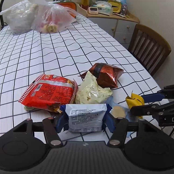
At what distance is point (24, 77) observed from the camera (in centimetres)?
24.3

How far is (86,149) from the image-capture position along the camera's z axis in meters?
0.05

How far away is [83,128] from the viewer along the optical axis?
0.466 ft

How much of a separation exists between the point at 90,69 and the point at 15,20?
0.54 m

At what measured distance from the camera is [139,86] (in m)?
0.26

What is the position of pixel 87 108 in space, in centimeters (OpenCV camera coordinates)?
(0.0, 2.8, 13.0)

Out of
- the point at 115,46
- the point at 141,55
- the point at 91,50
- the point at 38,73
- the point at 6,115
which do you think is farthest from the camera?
the point at 141,55

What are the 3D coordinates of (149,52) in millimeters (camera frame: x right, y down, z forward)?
(591, -326, 775)

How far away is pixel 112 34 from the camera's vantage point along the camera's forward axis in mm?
800

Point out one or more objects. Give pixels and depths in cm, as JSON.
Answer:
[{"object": "copper-brown bag", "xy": [105, 75], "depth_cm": 18.9}, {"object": "cream bag", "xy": [93, 92], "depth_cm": 17.2}, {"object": "white-and-blue packet", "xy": [85, 112], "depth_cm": 12.6}, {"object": "wooden chair", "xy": [150, 47], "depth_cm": 75.8}, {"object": "red noodle packet", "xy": [50, 92], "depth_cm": 17.4}, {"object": "drawer cabinet", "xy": [121, 29], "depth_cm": 78.1}]

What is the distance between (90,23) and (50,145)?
24.87 inches

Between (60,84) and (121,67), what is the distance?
0.643ft

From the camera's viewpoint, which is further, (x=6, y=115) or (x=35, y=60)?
(x=35, y=60)

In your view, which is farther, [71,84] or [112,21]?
[112,21]

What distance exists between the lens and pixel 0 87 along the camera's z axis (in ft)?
0.70

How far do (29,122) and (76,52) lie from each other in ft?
0.93

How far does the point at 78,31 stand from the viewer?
439mm

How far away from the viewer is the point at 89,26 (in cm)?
49.8
